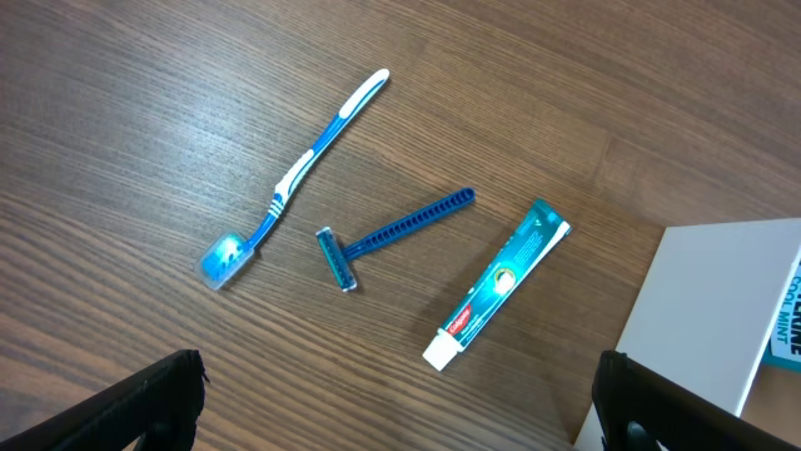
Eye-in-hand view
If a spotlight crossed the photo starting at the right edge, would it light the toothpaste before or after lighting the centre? before
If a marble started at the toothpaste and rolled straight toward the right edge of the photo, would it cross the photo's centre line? no
